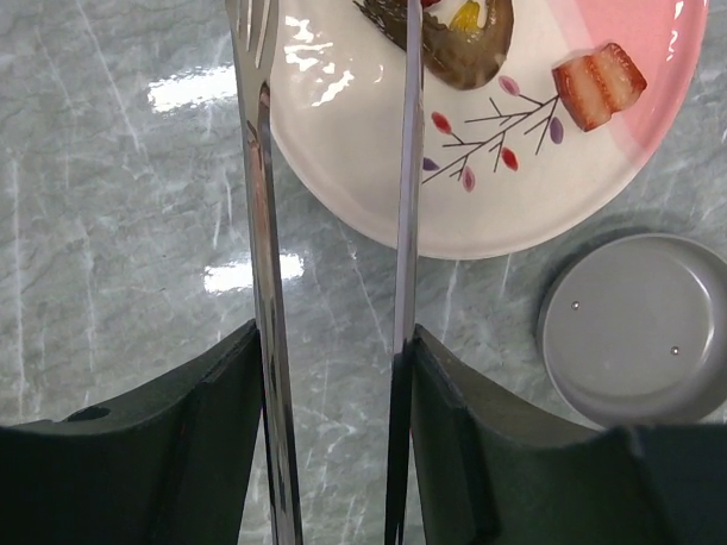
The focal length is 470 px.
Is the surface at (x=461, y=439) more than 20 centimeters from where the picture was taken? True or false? False
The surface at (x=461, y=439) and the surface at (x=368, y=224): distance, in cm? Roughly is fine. 17 centimeters
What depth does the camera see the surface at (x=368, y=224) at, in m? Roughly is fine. 0.24 meters
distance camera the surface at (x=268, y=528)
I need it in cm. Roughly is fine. 31 centimeters
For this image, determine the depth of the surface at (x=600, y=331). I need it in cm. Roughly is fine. 27 centimeters
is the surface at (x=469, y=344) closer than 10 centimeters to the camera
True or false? False
